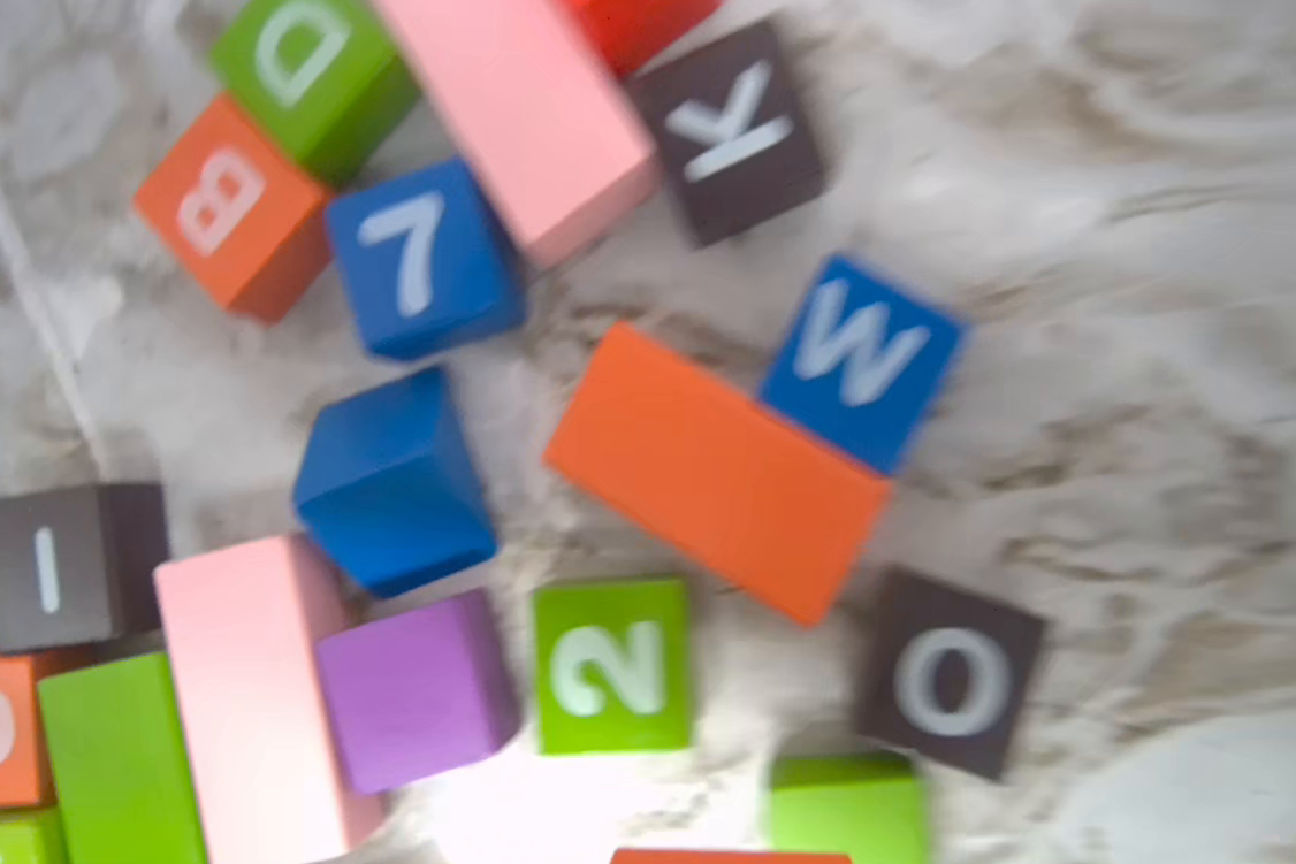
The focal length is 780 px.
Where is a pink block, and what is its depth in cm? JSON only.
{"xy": [527, 98], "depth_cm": 14.6}
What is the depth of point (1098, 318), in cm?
15.2
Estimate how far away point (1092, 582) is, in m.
0.15
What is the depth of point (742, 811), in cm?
15.7
